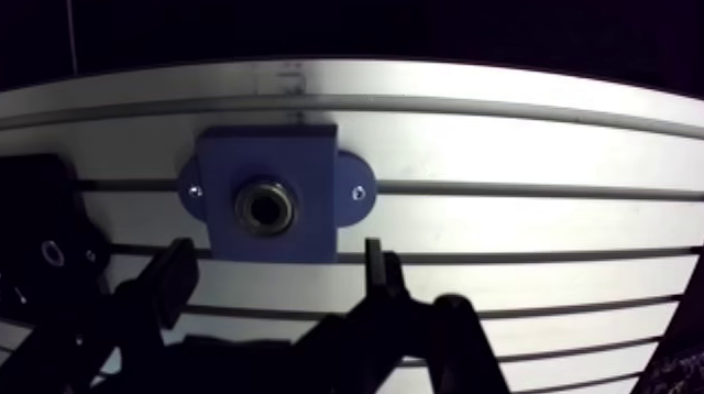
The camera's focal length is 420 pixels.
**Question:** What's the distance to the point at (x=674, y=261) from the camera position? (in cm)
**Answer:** I'd estimate 27 cm.

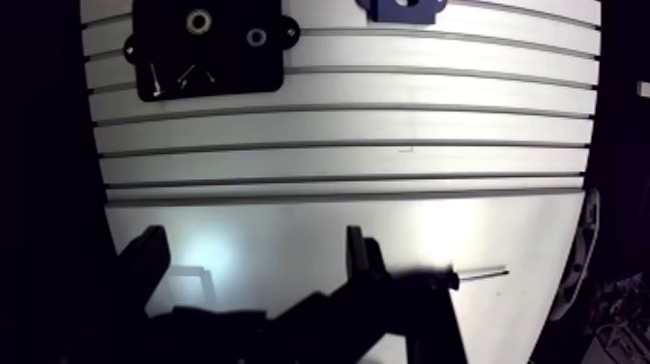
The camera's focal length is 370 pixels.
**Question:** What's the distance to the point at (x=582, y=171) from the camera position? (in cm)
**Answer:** I'd estimate 52 cm.

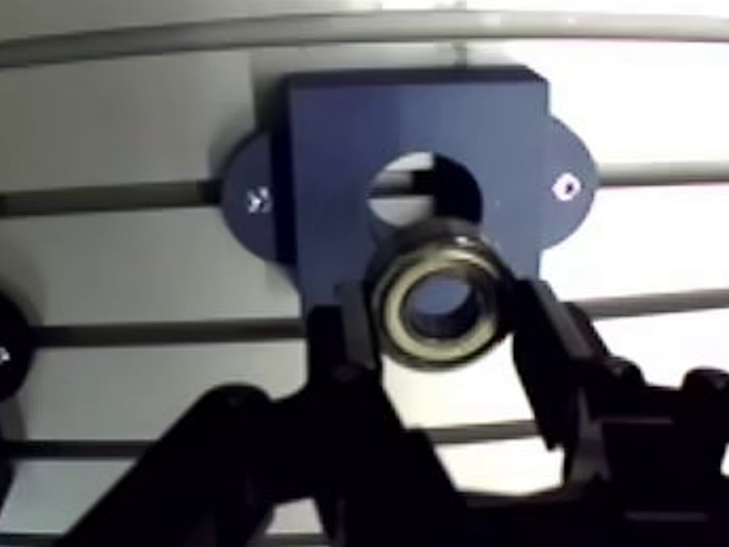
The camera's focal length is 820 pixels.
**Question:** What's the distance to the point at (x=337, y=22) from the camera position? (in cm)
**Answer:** I'd estimate 24 cm.

